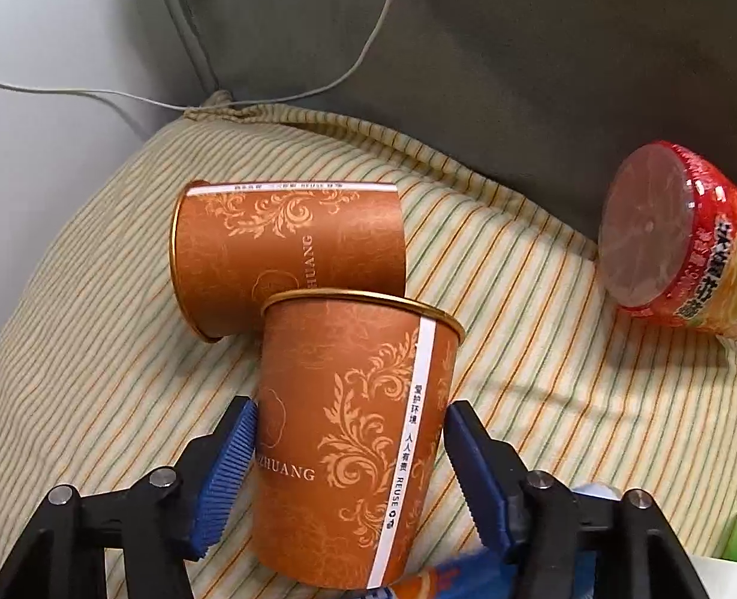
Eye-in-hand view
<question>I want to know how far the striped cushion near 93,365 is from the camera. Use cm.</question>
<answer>about 16.9 cm</answer>
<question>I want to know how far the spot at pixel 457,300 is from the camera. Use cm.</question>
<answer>about 16.8 cm</answer>
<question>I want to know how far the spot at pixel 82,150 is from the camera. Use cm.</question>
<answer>about 25.2 cm</answer>
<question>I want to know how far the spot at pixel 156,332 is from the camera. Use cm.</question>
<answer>about 17.6 cm</answer>
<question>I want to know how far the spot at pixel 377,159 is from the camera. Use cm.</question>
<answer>about 22.4 cm</answer>
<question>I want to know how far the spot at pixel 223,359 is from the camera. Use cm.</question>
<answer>about 16.5 cm</answer>
